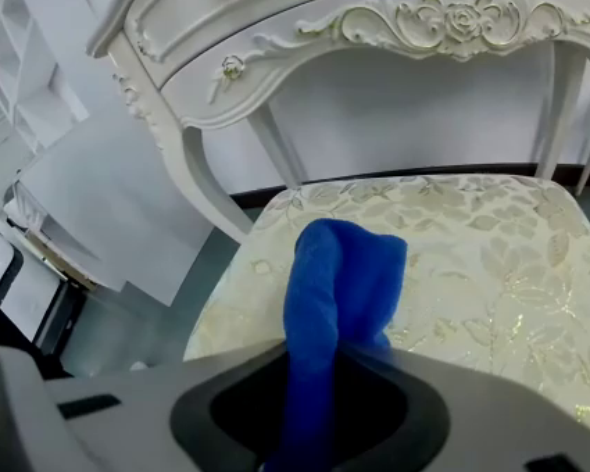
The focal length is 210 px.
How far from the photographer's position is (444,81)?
0.419 metres

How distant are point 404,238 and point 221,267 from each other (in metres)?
0.831

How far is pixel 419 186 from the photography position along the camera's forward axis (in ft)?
0.537

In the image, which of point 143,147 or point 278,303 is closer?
point 278,303

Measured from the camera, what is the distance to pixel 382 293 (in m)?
0.104

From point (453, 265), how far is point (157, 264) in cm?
96.8

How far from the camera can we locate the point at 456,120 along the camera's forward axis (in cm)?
48.5

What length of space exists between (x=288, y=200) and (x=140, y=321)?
108.3 centimetres

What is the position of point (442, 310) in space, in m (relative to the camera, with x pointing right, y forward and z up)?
(0.080, 0.096, -0.042)

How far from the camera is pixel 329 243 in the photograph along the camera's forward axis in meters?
0.107

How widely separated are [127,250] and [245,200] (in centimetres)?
56.2

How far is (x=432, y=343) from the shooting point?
88 mm

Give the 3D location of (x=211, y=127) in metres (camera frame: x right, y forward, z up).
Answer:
(-0.118, 0.265, 0.151)

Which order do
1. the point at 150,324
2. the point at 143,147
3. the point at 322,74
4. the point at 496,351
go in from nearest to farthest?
the point at 496,351 < the point at 322,74 < the point at 143,147 < the point at 150,324

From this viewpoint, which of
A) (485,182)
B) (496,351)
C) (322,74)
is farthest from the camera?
(322,74)

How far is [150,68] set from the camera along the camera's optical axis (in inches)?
8.65

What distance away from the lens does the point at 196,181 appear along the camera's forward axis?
0.370 metres

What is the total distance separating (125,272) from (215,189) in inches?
23.41

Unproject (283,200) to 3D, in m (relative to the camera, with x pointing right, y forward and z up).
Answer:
(-0.012, 0.229, 0.039)

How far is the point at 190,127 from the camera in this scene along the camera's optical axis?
320mm

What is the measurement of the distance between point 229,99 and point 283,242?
0.635 ft

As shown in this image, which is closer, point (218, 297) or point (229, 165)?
point (218, 297)

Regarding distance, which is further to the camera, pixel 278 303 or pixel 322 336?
pixel 278 303
